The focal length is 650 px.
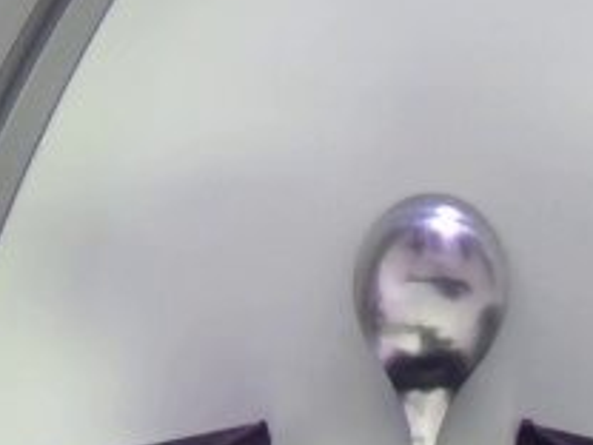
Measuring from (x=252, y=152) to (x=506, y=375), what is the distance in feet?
0.23

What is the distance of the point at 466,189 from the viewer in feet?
0.41

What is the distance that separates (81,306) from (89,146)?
0.04 m

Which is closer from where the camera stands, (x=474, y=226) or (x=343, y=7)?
(x=474, y=226)

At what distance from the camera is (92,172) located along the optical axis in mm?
145

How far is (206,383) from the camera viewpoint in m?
0.12

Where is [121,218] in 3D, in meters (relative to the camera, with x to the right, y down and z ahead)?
(-0.039, -0.001, 0.139)

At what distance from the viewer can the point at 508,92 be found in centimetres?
13.1

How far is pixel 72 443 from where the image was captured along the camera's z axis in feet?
0.41

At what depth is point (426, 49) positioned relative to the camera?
0.14 m

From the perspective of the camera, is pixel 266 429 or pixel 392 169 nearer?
pixel 266 429

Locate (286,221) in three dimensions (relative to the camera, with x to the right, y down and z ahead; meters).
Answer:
(-0.002, 0.000, 0.131)

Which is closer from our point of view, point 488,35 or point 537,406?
point 537,406

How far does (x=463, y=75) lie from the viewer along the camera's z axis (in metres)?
0.14

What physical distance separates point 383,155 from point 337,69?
0.93 inches

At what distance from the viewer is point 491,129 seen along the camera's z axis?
0.424ft

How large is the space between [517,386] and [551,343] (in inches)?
0.41

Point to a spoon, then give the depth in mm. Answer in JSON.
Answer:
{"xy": [429, 303], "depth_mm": 121}
